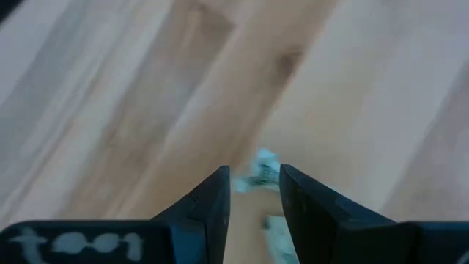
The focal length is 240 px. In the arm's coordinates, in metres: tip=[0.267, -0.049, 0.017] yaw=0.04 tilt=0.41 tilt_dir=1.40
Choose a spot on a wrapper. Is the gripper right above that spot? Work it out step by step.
Wrapper: at (258, 172)
Going straight down, the gripper lands at: (249, 170)
Gap right in the picture ≈ 0.005 m
Gap up in the picture ≈ -0.002 m
Picture right, in the arm's axes = (cos(yaw), sin(yaw)) = (cos(0.04), sin(0.04)) = (0.999, 0.040)
Picture up, in the arm's axes = (-sin(yaw), cos(yaw)) = (-0.040, 0.999)
Move = gap right · picture right + gap up · picture up = 0.005 · (0.999, 0.040) + (-0.002) · (-0.040, 0.999) = (0.005, -0.002) m
New position = tip + move = (0.267, -0.049) + (0.005, -0.002) = (0.272, -0.051) m
Distance to move = √(0.005² + (-0.002)²) = 0.005 m
Lined up (within 0.02 m)? 0.005 < 0.02, so yes
